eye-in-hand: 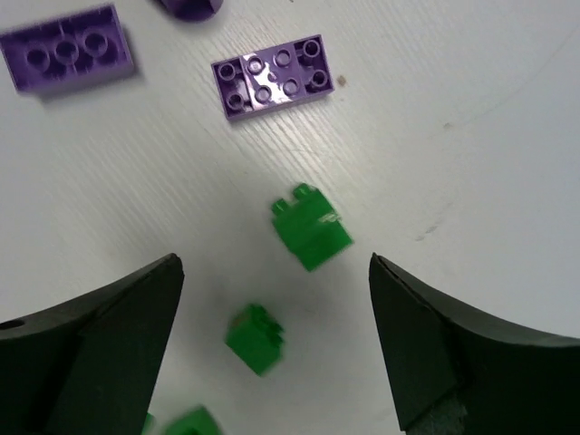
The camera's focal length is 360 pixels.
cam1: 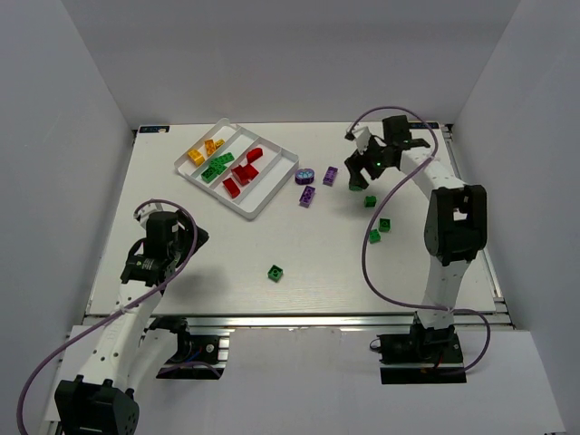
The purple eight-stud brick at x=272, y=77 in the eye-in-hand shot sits 7.7 in from the camera.
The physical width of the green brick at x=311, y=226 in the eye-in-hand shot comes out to 1.2 in.
